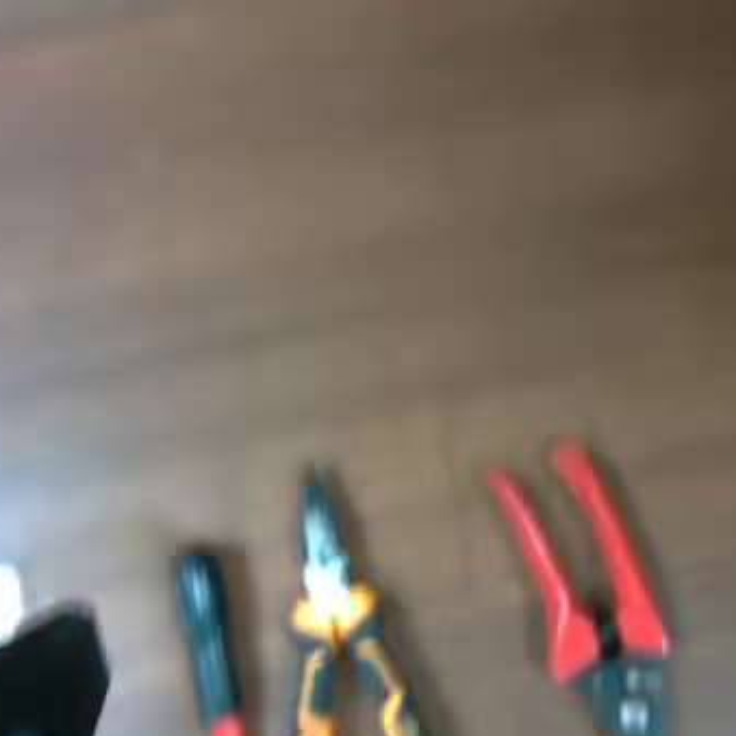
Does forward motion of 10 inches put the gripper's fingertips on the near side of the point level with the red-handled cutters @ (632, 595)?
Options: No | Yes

No

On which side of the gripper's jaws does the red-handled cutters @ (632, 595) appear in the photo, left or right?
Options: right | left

right

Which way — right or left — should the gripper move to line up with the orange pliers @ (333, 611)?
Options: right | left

left

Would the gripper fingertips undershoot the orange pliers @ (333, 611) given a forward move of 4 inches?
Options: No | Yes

Yes

